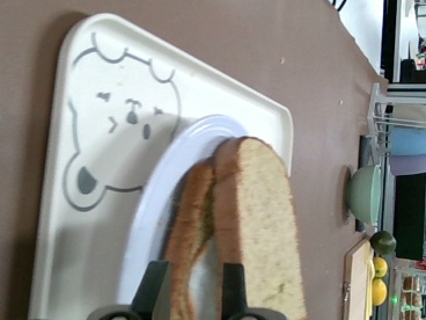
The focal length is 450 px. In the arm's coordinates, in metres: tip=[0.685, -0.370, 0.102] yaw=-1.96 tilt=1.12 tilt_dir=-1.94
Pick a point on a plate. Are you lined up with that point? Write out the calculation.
Plate: pixel (154, 210)
Spot straight below the gripper: (3, 263)
Gap right in the image ≈ 0.075 m
Gap up in the image ≈ 0.012 m
Image right, in the arm's axes = (cos(yaw), sin(yaw)) = (cos(-1.96), sin(-1.96)) = (-0.379, -0.925)
Image up, in the arm's axes = (-sin(yaw), cos(yaw)) = (0.925, -0.379)
Move = gap right × image right + gap up × image up = 0.075 × (-0.379, -0.925) + 0.012 × (0.925, -0.379) = (-0.017, -0.074) m
New position = tip + move = (0.685, -0.370) + (-0.017, -0.074) = (0.668, -0.444) m
Length of the move = √((-0.017)² + (-0.074)²) = 0.076 m
Lined up (within 0.02 m)? 0.076 ≥ 0.02, so no
